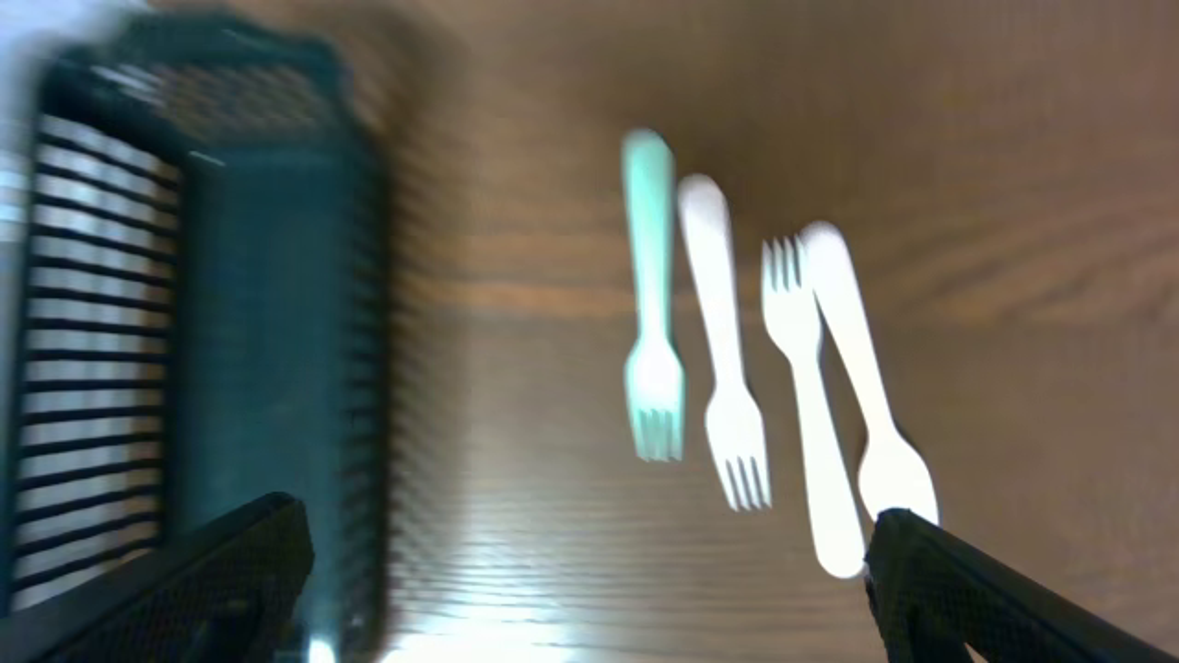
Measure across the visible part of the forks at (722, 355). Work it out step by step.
Actual size ≈ 16.7 cm
Edges: (693, 175), (748, 508)
Size in pixels = √((748 − 693)² + (508 − 175)²) = 338 px
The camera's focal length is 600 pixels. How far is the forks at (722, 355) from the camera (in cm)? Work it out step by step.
Distance from the camera = focal length × actual size / size in pixels = 600 × 16.7 / 338 = 29.6 cm
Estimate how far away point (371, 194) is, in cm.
28.4
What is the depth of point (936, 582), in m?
0.078
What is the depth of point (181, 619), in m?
0.067
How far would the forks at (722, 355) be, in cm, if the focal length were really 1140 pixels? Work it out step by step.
Distance from the camera = focal length × actual size / size in pixels = 1140 × 16.7 / 338 = 56.3 cm
